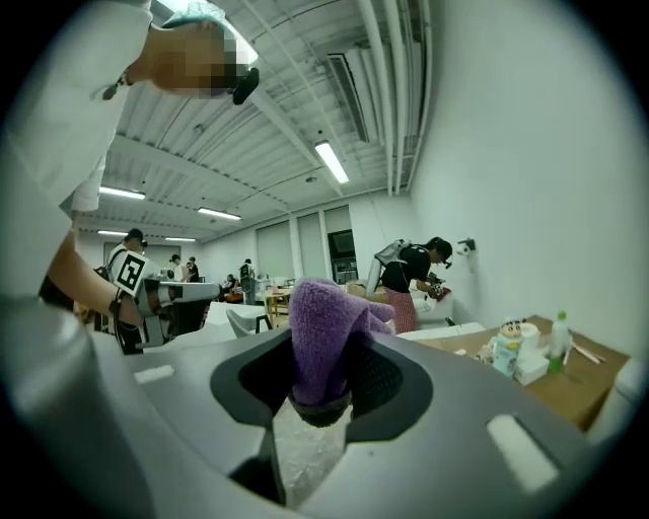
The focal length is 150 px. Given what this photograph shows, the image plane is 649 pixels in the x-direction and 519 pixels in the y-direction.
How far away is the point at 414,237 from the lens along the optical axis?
316.2 cm

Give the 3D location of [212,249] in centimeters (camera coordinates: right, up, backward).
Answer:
(-416.4, 5.3, -495.5)

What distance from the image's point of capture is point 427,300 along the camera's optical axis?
1712mm

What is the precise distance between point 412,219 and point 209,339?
4.162 m

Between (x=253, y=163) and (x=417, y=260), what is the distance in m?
2.863

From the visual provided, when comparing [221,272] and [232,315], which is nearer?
[232,315]

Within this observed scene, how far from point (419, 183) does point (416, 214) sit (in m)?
0.907

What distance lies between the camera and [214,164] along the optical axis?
6.901ft

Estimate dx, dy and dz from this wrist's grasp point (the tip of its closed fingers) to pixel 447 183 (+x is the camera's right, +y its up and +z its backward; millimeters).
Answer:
(1420, 826, -1284)

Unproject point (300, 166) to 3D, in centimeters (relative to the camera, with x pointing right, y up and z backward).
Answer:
(-44.4, 158.2, -263.3)

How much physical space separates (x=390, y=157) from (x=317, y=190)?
191.3 cm

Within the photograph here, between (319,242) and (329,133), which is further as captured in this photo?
(319,242)

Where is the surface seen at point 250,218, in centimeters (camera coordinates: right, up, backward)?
(-234.0, 104.9, -455.0)

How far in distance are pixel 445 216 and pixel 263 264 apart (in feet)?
15.894

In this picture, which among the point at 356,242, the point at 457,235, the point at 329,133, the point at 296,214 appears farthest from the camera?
the point at 296,214

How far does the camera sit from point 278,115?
136.4 centimetres

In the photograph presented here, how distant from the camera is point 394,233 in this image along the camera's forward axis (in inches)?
133.48

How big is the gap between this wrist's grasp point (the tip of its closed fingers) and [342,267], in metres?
4.101

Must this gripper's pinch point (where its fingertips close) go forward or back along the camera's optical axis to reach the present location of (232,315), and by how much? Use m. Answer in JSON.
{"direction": "forward", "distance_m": 0.904}

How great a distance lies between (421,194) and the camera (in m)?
2.441

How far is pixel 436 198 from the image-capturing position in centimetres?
182.4

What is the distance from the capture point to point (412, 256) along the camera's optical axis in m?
1.327

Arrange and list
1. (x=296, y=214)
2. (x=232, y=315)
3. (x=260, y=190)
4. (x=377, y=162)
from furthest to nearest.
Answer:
(x=296, y=214) → (x=260, y=190) → (x=377, y=162) → (x=232, y=315)

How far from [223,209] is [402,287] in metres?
4.373

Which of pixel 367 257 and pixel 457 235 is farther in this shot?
pixel 367 257

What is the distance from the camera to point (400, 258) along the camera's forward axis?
4.634 feet

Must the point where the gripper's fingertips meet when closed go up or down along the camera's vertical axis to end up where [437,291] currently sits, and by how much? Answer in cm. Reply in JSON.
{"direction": "down", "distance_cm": 35.1}
